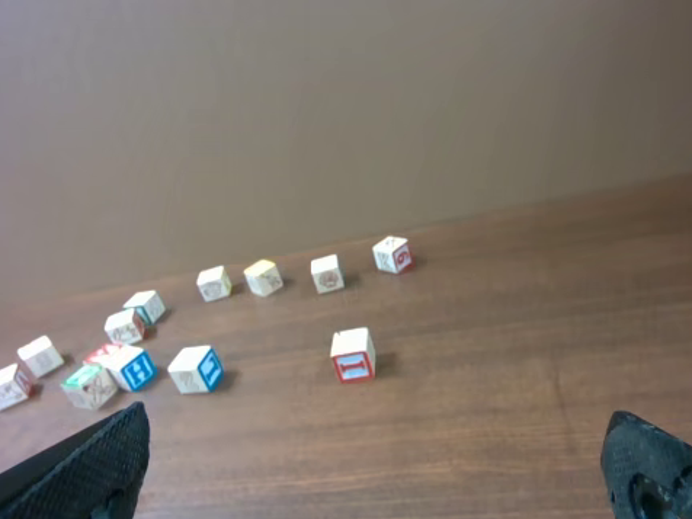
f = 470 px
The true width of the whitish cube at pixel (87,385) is 0.04 meters.
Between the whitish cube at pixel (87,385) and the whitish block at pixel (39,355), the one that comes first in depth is the whitish cube.
